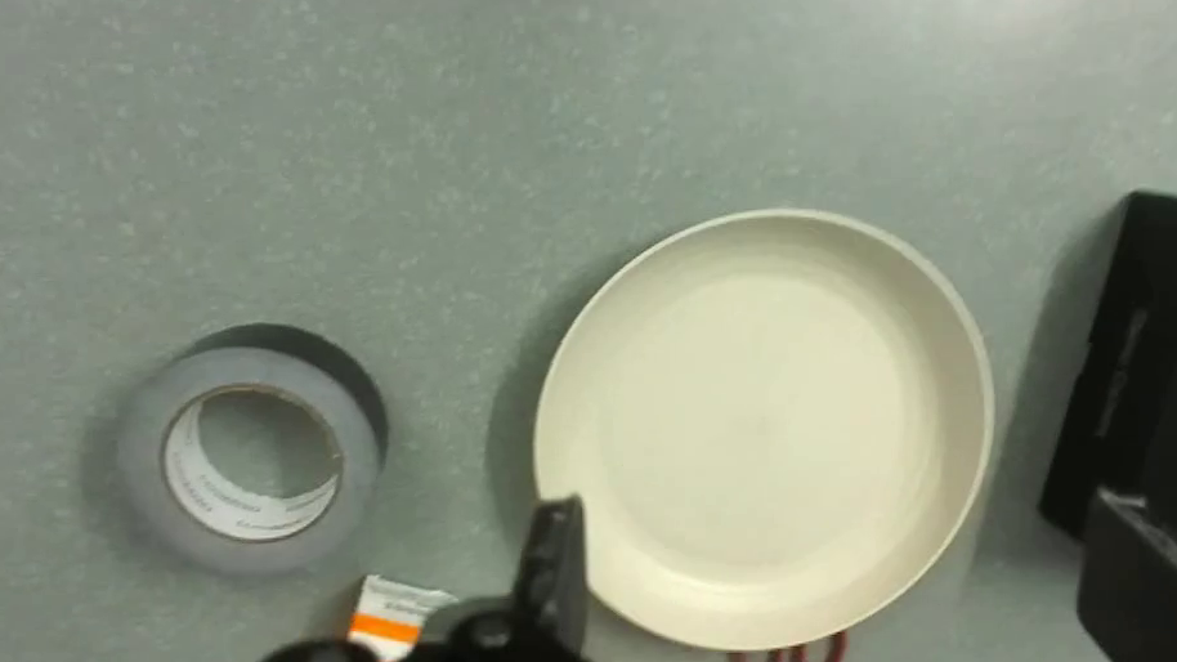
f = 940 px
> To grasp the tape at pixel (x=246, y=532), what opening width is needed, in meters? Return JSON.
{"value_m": 0.114}
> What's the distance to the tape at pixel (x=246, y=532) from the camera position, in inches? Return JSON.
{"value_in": 18.2}
